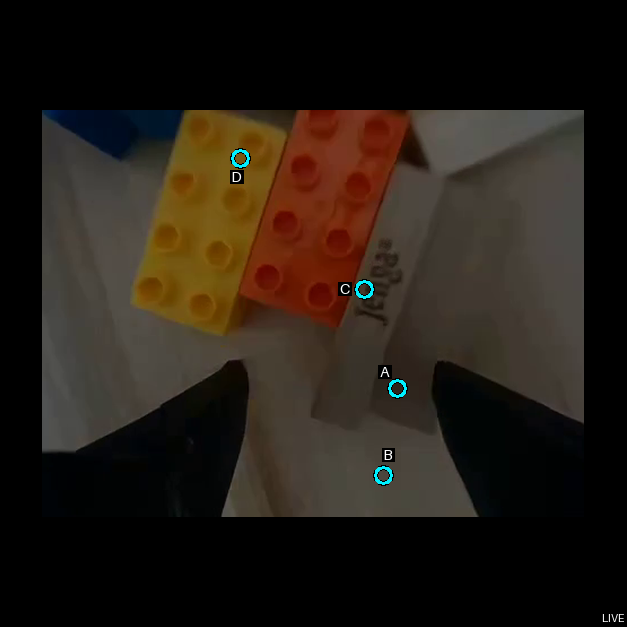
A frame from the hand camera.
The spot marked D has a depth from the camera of 10.7 cm.
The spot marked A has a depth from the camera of 12.1 cm.
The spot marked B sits 13.2 cm from the camera.
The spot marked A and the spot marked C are 3.8 cm apart.
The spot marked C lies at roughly 10.4 cm from the camera.
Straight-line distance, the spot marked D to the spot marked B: 11.7 cm.
